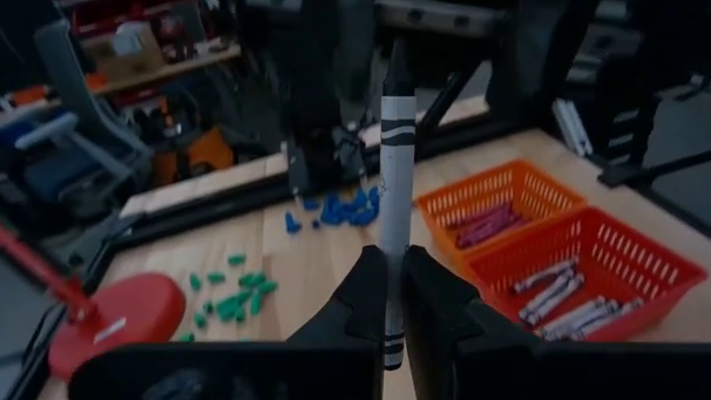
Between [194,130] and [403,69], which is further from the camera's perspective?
[194,130]

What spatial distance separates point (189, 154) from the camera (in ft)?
7.387

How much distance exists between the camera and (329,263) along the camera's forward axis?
481 mm

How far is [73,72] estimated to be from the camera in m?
1.818

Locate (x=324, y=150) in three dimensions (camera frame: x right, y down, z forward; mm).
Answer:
(-48, -76, 589)

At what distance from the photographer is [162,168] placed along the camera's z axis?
2.245 m

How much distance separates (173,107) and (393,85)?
8.686 feet

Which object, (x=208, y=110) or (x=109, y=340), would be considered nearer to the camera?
(x=109, y=340)

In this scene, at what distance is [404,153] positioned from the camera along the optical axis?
0.093m

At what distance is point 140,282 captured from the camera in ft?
1.620

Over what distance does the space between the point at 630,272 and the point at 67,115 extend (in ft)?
7.143

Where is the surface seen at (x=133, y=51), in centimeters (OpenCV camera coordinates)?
(-132.0, -88.5, 226.9)

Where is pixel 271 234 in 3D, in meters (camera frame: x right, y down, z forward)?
(-0.123, 0.050, 0.560)

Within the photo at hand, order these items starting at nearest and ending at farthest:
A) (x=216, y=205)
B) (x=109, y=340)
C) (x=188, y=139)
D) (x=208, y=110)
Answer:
1. (x=109, y=340)
2. (x=216, y=205)
3. (x=188, y=139)
4. (x=208, y=110)

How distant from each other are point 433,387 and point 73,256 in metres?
2.817

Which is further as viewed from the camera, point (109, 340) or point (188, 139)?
point (188, 139)

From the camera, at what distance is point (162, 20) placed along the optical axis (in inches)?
97.90

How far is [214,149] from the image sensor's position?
2.410 meters

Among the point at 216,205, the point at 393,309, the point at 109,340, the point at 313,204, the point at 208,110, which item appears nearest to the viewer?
the point at 393,309

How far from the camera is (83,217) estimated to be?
253.1 cm

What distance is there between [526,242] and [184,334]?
0.383 metres

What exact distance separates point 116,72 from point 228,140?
743 millimetres

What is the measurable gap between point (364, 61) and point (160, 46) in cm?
285.2
